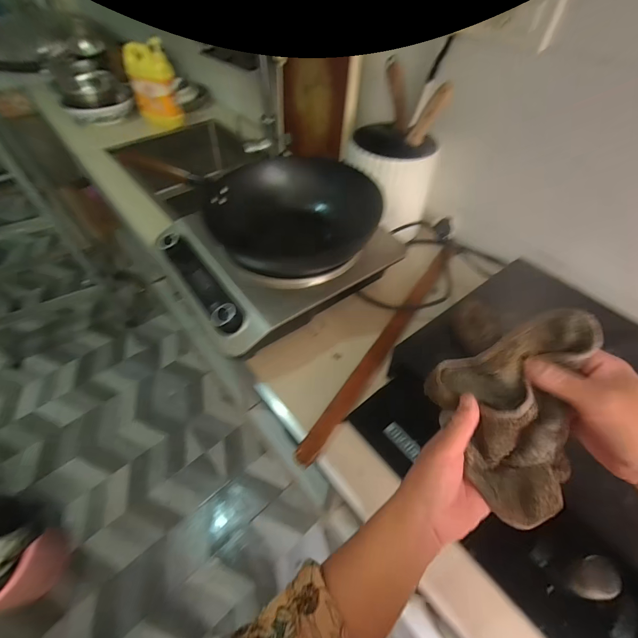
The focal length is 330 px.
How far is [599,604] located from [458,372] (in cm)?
33.3

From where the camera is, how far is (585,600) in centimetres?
36.8

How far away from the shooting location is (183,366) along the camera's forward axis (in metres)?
1.415

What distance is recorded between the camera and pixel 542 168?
0.582m

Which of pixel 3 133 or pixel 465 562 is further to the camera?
pixel 3 133

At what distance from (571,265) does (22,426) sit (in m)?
1.703

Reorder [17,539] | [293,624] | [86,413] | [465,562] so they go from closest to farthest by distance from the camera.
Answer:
[293,624], [465,562], [17,539], [86,413]

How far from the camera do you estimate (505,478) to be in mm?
283

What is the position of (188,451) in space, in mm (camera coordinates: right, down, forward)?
(-473, 478, 1205)

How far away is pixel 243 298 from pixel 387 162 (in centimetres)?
37.7

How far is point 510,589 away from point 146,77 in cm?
146.1

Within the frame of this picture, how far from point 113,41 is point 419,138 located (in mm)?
1472

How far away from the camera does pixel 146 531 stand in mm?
1068

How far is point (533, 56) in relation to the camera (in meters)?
0.515

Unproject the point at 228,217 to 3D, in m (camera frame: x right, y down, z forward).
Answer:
(-0.176, -0.197, 0.645)

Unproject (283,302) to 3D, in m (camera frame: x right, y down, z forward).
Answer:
(-0.060, -0.027, 0.558)

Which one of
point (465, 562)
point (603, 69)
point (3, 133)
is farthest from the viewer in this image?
point (3, 133)

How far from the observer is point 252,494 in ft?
3.780

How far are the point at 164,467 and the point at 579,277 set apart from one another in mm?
1314

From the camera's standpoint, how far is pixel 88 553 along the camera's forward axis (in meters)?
0.997

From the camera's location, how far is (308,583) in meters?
0.263

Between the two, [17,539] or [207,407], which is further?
[207,407]

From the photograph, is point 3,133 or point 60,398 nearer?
point 3,133
